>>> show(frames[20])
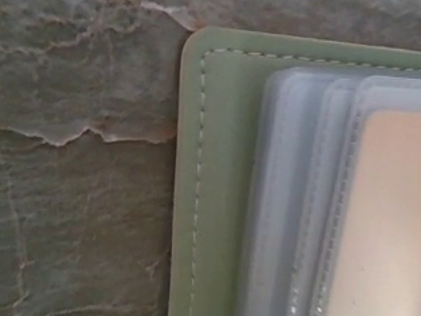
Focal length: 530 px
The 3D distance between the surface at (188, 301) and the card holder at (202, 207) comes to 0.8 inches.
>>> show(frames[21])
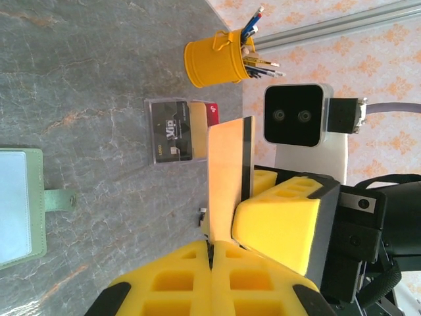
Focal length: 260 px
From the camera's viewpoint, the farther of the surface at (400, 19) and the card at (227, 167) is the surface at (400, 19).
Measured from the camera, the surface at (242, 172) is 4.4 inches away.
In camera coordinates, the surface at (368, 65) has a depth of 27.3 inches.
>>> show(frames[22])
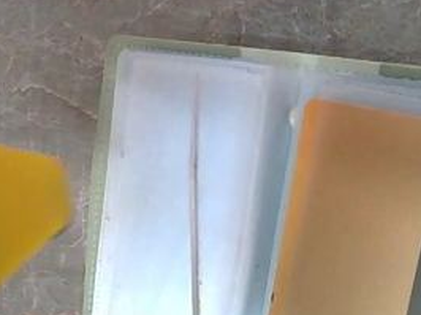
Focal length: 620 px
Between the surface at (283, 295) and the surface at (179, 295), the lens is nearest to the surface at (283, 295).
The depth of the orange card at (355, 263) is 5.8 inches.
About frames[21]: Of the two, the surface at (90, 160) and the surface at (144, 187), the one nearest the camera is the surface at (90, 160).
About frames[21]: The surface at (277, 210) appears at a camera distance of 4.4 inches.
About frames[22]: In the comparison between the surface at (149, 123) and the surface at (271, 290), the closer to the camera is the surface at (271, 290).
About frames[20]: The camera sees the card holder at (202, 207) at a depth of 3.8 inches.
